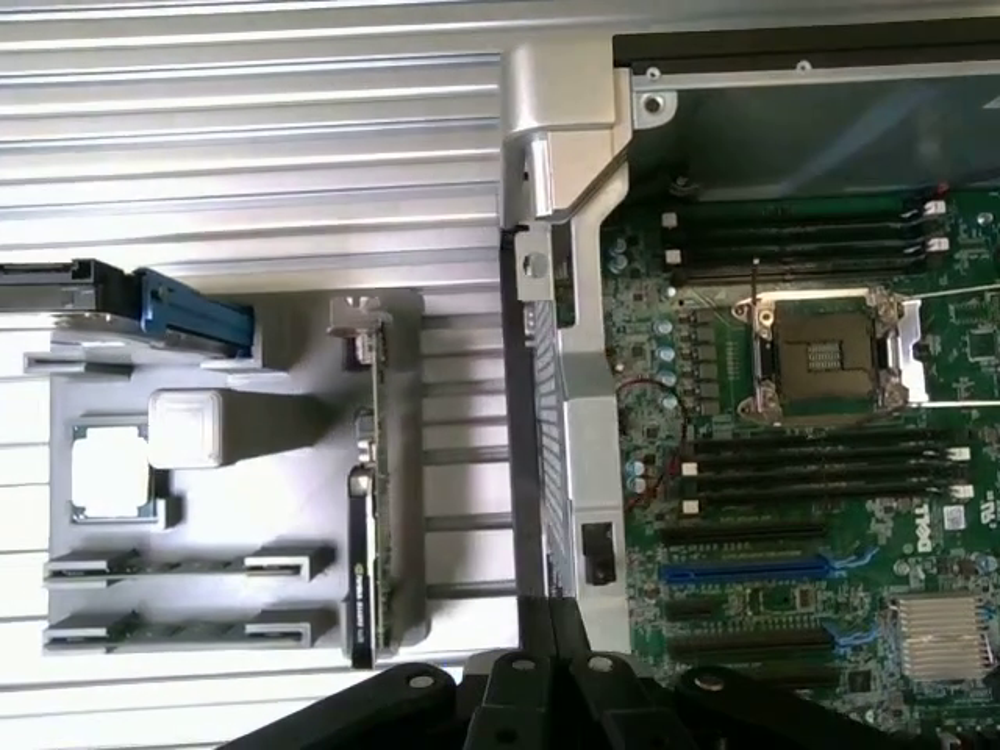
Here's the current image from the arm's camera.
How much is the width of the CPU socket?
87 mm
